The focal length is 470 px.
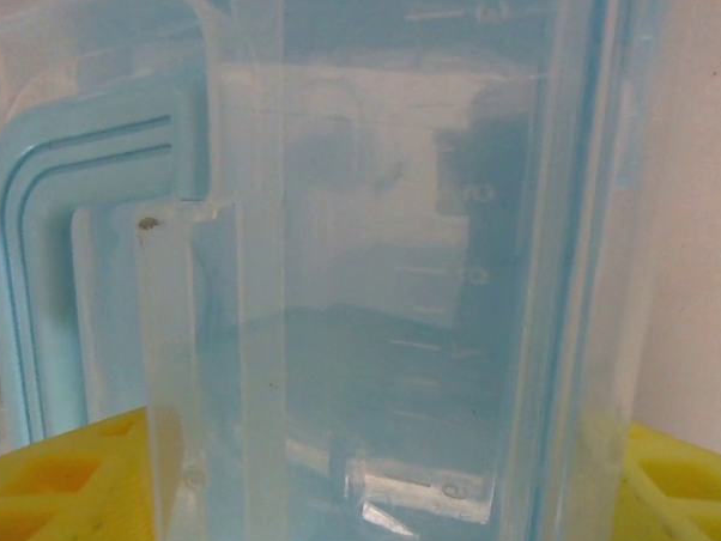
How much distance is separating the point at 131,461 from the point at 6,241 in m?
0.289

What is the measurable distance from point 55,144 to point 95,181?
3.3 centimetres

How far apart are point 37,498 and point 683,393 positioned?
0.632 feet

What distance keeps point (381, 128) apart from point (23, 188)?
0.219m

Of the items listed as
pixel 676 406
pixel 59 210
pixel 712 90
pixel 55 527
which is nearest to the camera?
pixel 55 527

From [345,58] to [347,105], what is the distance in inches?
0.96

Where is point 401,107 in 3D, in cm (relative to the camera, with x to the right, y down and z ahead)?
(2.1, -8.1, 23.3)

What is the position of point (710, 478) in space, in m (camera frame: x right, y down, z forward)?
(0.050, 0.030, 0.067)

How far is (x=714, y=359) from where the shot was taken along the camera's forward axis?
0.537 ft

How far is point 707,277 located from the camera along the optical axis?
15.9cm

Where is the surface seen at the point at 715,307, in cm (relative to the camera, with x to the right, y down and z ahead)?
(12.3, 1.3, 16.0)

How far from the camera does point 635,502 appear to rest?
6.2 centimetres

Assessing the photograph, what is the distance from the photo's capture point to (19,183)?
0.281 meters

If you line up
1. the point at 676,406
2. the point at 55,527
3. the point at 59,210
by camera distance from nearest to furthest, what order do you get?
1. the point at 55,527
2. the point at 676,406
3. the point at 59,210

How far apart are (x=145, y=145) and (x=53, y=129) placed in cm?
6.4

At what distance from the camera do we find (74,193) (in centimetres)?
27.7

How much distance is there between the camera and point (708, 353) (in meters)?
0.164

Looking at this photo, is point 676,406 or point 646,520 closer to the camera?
point 646,520

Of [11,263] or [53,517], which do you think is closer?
[53,517]

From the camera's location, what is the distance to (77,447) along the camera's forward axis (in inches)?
2.96

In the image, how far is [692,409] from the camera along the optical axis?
0.169 m

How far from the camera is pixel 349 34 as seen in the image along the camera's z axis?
0.775 feet
